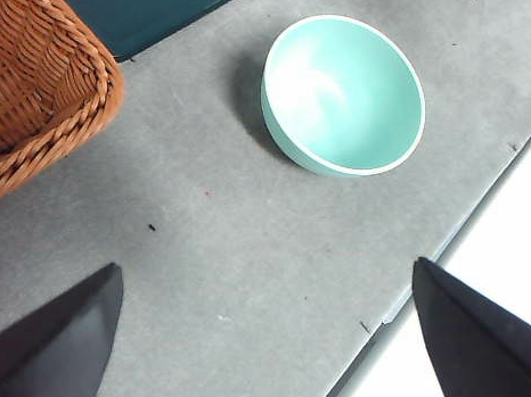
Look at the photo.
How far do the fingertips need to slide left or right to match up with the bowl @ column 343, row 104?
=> The sideways correction needed to align the end effector with the bowl @ column 343, row 104 is 58 millimeters right.
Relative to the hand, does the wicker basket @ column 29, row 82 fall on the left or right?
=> Measured against the claw, the wicker basket @ column 29, row 82 lies left.
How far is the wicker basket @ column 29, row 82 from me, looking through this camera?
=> Along the camera's viewing axis, the wicker basket @ column 29, row 82 is 329 millimeters out.
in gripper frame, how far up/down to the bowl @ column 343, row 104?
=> In the end effector's frame, the vertical correction needed to align with the bowl @ column 343, row 104 is 39 millimeters down.
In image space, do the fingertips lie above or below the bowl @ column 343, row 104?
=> In the photo, the fingertips are below the bowl @ column 343, row 104.
